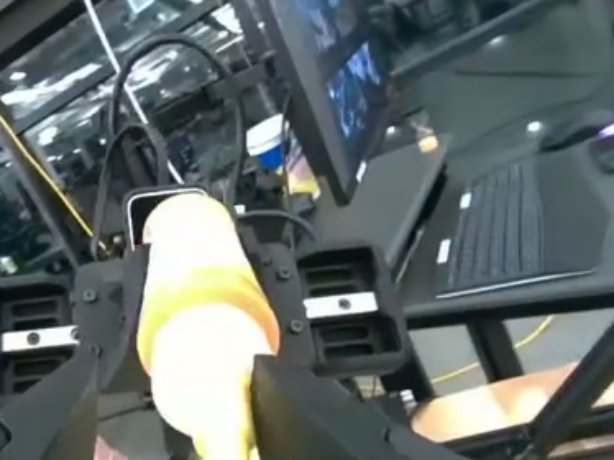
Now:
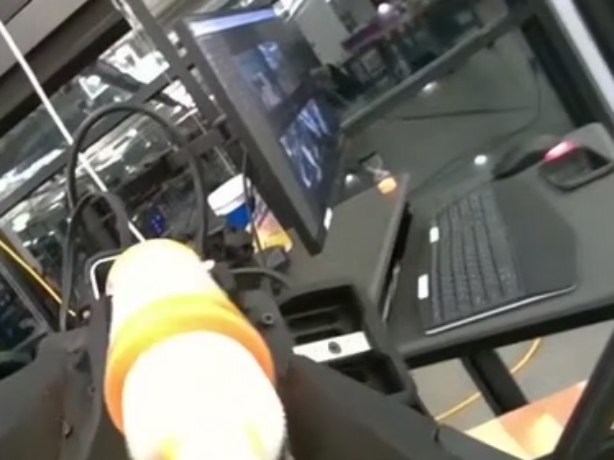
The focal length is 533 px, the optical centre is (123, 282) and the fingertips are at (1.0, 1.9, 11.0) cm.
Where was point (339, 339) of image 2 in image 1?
[350, 296]
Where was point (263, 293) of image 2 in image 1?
[283, 247]
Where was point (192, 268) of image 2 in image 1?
[224, 231]
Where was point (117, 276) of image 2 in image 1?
[154, 225]
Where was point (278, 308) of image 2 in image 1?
[295, 263]
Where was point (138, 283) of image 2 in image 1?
[175, 239]
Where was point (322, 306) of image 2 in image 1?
[339, 263]
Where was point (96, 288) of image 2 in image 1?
[131, 226]
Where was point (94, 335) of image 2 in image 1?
[129, 277]
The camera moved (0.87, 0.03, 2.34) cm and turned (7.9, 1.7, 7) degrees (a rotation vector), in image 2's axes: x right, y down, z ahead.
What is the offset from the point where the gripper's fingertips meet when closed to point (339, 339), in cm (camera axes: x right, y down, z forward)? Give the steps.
Same point in image 1: (350, 296)
Lens distortion: small
Corrected for the turn = (350, 296) rotated by (-7.9, -1.7, -7) degrees = (338, 343)
Disparity in y = 343 - 339 = 4 px, too small to triangulate
Depth by eye: about 21.9 cm
Right of the camera = (x - centre x) * depth / focal length = (339 - 123) * 21.9 / 533 = 8.9 cm
Down from the camera = (y - centre y) * depth / focal length = (339 - 282) * 21.9 / 533 = 2.3 cm
Offset = (right, down, depth) - fingertips = (8.9, 2.3, 21.9) - (1.0, 1.9, 11.0) = (7.9, 0.4, 10.9) cm
If I closed now, would that point be between the fingertips? no
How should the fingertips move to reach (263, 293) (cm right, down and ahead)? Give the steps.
Same point in image 1: (283, 247)
Lens distortion: small
Corrected for the turn = (283, 247) rotated by (-7.9, -1.7, -7) degrees = (265, 302)
Disparity in y = 302 - 293 = 9 px, too small to triangulate
Depth by eye: about 22.3 cm
Right of the camera = (x - centre x) * depth / focal length = (263 - 123) * 22.3 / 533 = 5.9 cm
Down from the camera = (y - centre y) * depth / focal length = (293 - 282) * 22.3 / 533 = 0.5 cm
Offset = (right, down, depth) - fingertips = (5.9, 0.5, 22.3) - (1.0, 1.9, 11.0) = (4.9, -1.4, 11.3) cm
If I closed now, would that point be between the fingertips? no
